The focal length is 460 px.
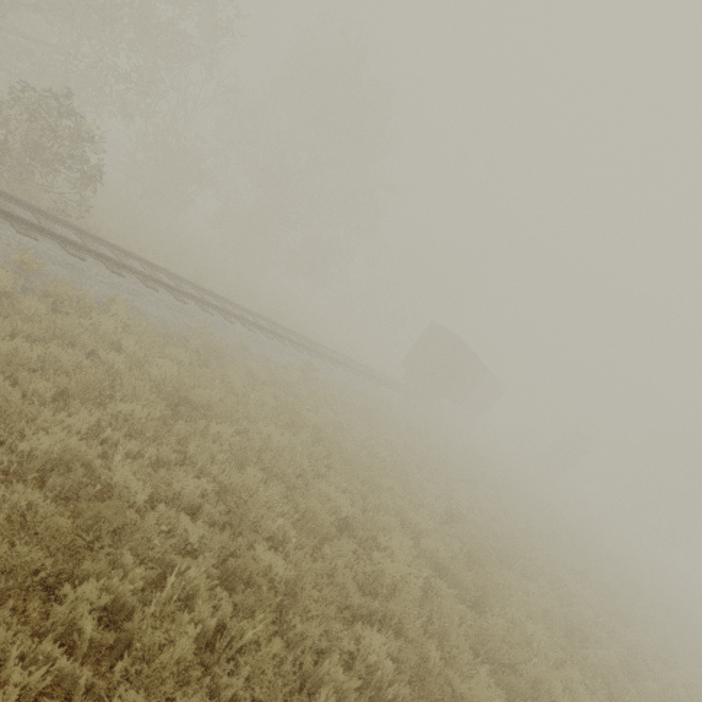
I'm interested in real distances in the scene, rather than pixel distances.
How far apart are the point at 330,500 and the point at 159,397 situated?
3619 millimetres

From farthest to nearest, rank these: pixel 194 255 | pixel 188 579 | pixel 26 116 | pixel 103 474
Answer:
pixel 194 255, pixel 26 116, pixel 103 474, pixel 188 579

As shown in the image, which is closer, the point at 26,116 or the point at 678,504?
the point at 26,116

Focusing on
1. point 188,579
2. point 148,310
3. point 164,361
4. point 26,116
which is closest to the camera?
point 188,579

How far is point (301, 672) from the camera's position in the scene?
455cm

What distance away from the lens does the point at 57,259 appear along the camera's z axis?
9750 mm

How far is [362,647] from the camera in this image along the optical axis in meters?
5.12

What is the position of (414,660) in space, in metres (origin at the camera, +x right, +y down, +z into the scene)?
(0.75, 3.65, 5.16)

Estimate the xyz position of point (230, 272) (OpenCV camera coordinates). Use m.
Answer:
(-7.30, -4.65, 28.91)

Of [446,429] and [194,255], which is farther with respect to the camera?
[446,429]

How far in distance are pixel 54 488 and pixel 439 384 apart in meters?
27.2

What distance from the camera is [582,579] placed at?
15.1 metres

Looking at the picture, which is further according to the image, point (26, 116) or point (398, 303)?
point (398, 303)

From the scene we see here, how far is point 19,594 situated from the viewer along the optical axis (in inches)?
145

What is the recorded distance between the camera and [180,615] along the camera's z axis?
12.1 feet

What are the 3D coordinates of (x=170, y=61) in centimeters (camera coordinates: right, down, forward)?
(-925, -1473, 2524)

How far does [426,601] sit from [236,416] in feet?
15.4

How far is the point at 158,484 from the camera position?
218 inches

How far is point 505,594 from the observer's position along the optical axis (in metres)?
9.72

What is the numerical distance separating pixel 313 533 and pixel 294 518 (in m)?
0.38
